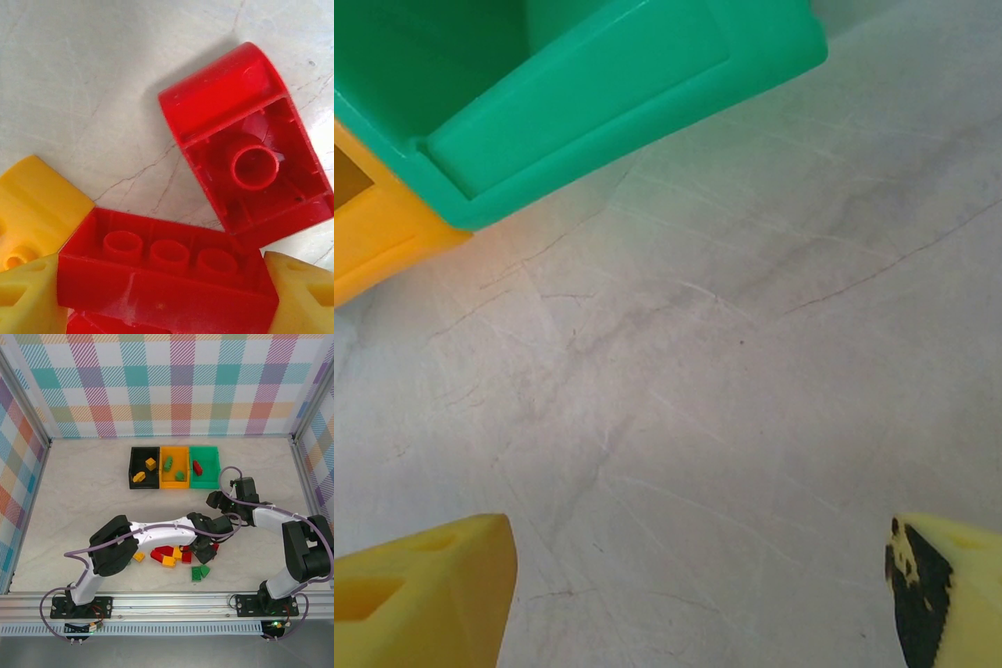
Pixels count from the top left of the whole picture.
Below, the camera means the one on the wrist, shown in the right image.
How far to go forward till I'm level with the green container seen at [601, 98], in meters?
0.064 metres
Gripper-frame vertical error to the green container seen at [601, 98], in meters?
0.066 metres up
am i left of the green container seen at [601, 98]
nope
